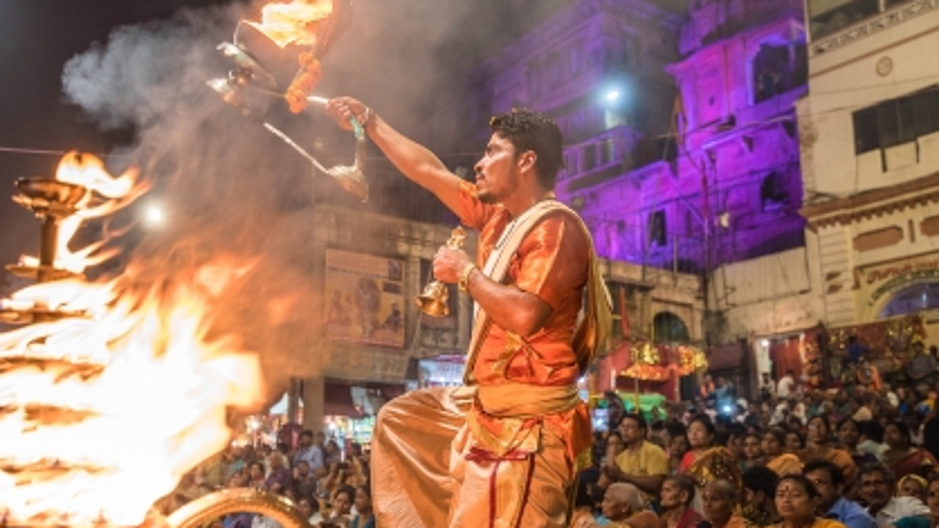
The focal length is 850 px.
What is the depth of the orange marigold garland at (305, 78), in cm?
454.7
